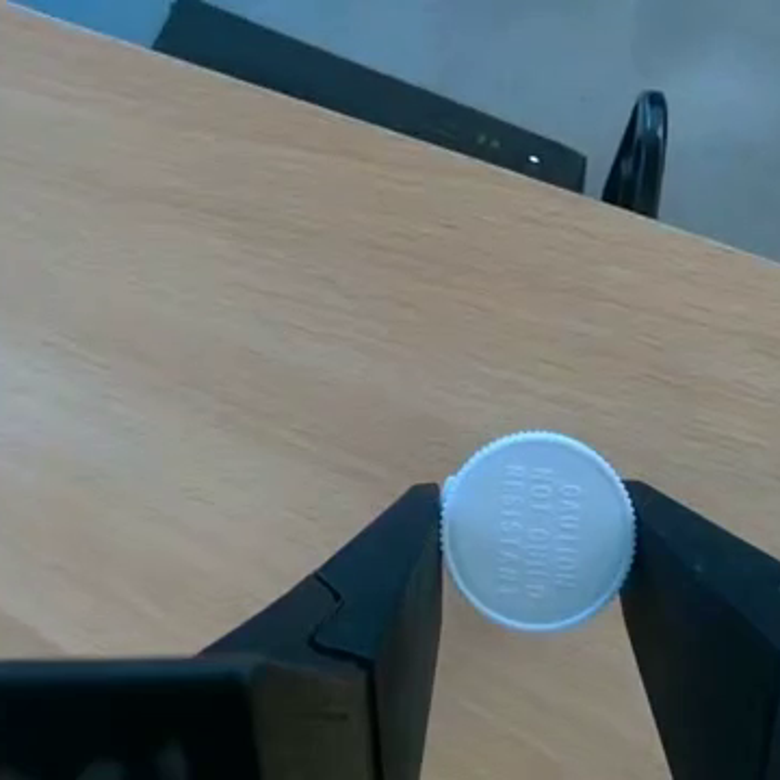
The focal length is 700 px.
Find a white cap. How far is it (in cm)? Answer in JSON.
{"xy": [536, 501], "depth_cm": 9.2}
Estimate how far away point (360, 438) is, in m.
0.163
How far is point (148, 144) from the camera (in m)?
0.173
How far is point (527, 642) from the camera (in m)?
0.157
